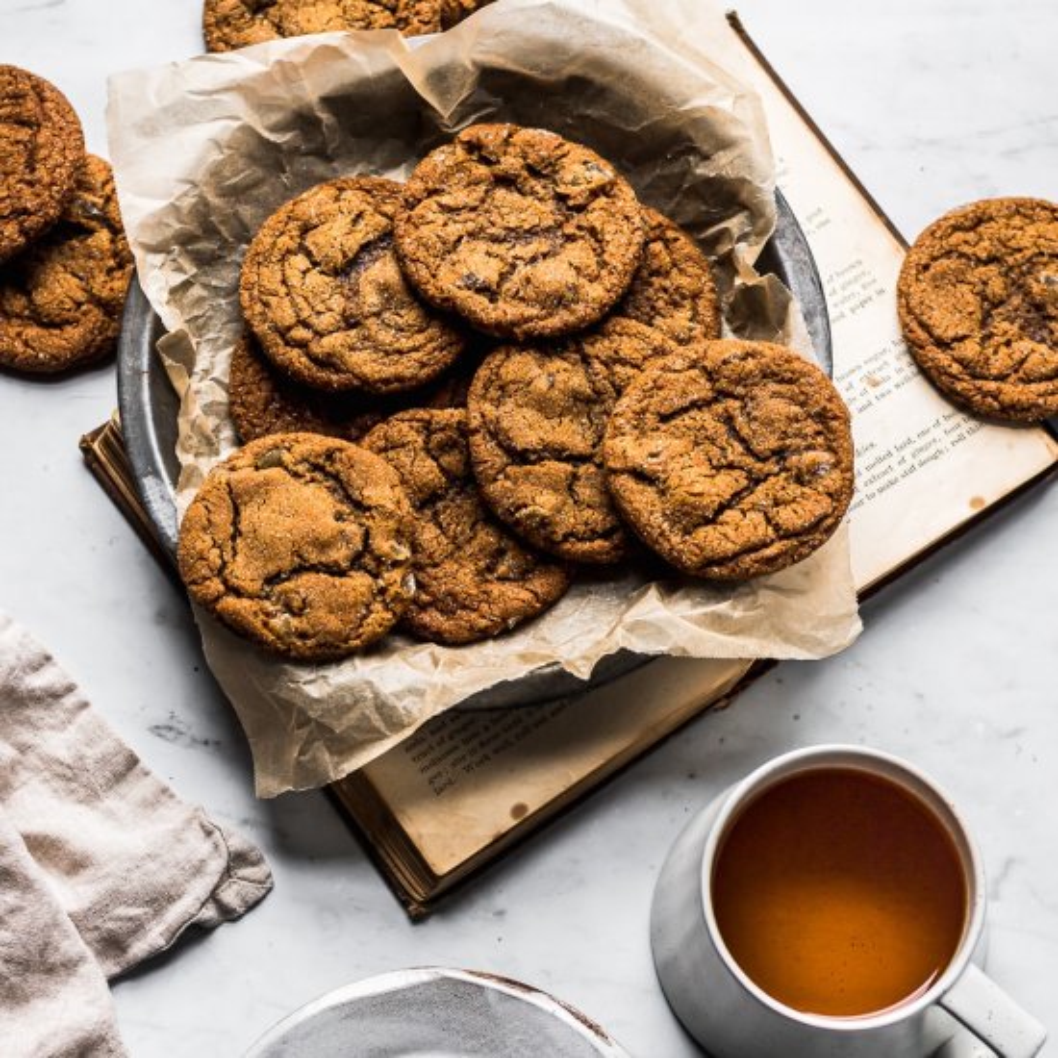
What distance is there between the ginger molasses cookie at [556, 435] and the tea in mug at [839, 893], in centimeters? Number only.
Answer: 17.0
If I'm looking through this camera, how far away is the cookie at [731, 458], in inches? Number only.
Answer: 30.3
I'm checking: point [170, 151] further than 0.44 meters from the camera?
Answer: Yes
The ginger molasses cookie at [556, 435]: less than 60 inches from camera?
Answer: Yes
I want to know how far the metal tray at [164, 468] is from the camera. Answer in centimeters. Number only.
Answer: 77.4
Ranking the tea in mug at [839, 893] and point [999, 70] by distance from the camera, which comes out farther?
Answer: point [999, 70]
